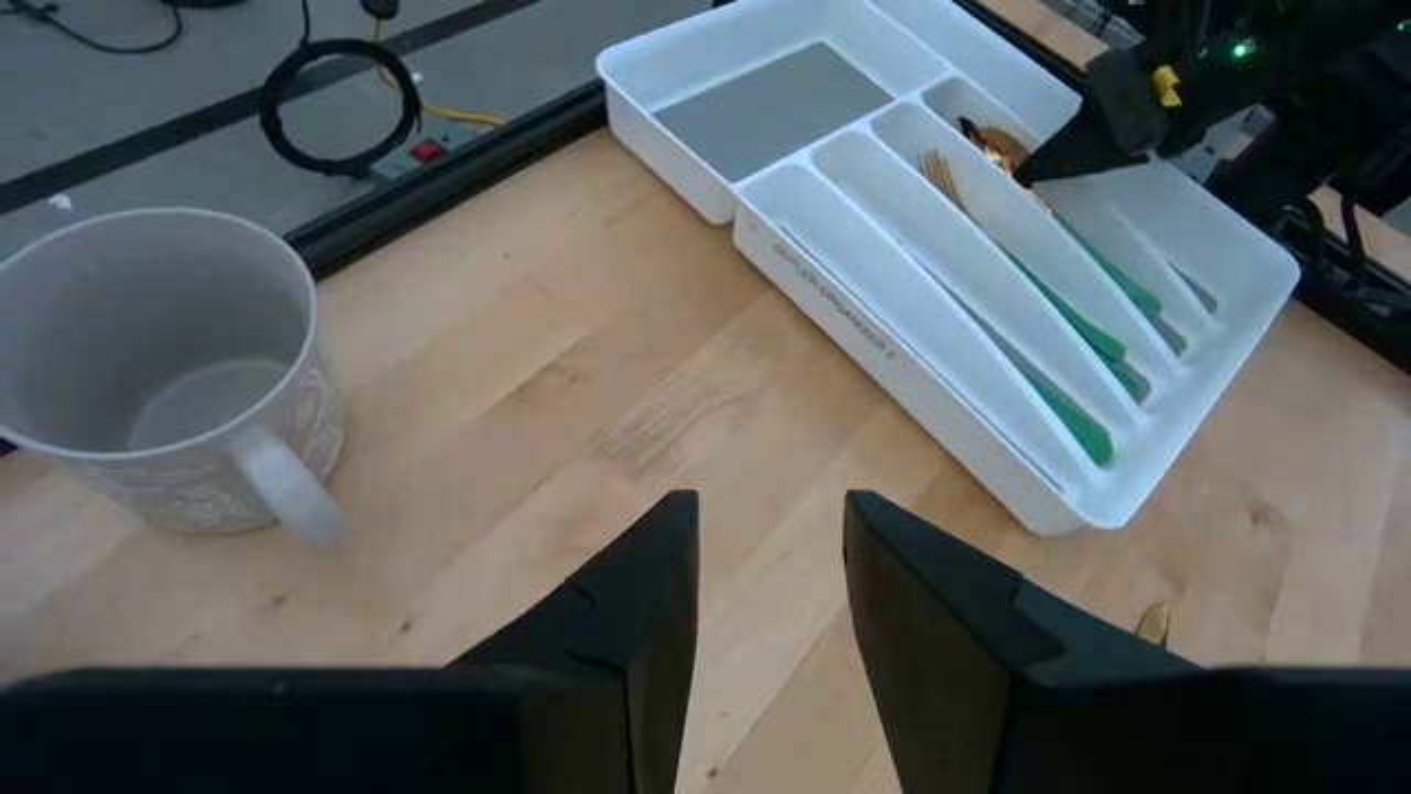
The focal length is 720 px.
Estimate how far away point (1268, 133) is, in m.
0.50
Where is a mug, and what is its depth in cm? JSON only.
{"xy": [168, 389], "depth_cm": 30.7}
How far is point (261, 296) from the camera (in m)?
0.29
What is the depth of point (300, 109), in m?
1.44
